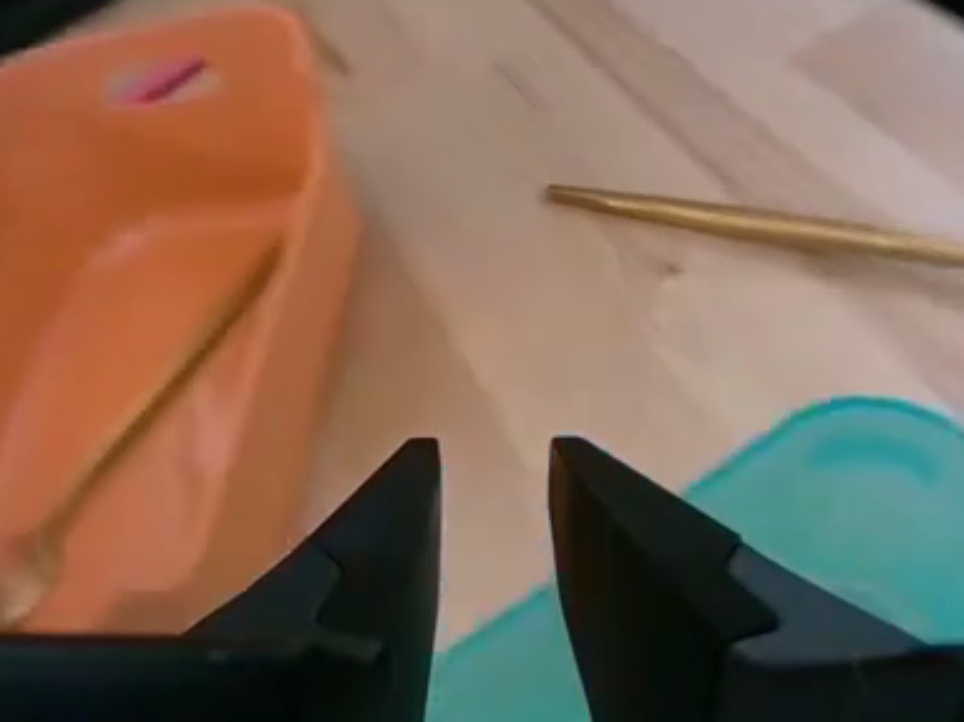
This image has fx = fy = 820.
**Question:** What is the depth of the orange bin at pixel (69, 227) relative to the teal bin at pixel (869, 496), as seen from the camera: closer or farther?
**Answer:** Farther

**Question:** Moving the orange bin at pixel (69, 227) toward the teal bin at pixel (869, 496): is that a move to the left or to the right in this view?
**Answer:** Right

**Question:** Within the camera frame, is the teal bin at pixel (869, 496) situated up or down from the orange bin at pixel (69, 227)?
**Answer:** Down

